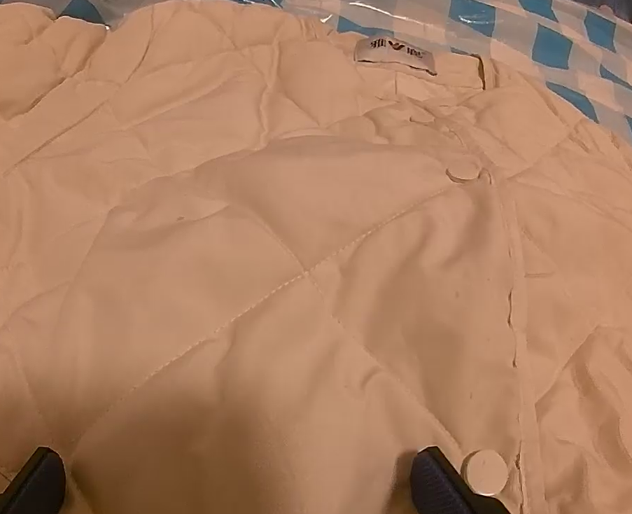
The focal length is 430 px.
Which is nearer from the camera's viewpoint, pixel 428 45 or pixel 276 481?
pixel 276 481

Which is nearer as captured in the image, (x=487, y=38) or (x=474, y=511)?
(x=474, y=511)

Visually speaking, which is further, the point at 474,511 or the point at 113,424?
the point at 113,424

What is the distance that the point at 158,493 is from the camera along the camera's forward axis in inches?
3.78

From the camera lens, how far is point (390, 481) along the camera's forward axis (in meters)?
0.105

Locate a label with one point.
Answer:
(396, 59)

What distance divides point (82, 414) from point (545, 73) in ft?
1.964

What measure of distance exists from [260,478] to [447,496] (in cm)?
4.8

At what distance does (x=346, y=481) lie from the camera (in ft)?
0.336

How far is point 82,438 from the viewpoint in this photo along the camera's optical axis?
0.102 meters

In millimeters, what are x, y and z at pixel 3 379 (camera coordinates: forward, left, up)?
(109, 100, -37)

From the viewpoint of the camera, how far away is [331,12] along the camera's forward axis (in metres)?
0.487

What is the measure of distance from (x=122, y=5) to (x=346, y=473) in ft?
1.461

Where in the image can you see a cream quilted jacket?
(239, 267)

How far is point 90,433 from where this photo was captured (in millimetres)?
103

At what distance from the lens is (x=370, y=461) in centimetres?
10.7

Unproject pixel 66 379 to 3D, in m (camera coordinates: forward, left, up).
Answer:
(0.112, 0.076, -0.036)

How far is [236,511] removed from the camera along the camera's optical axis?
0.310 feet
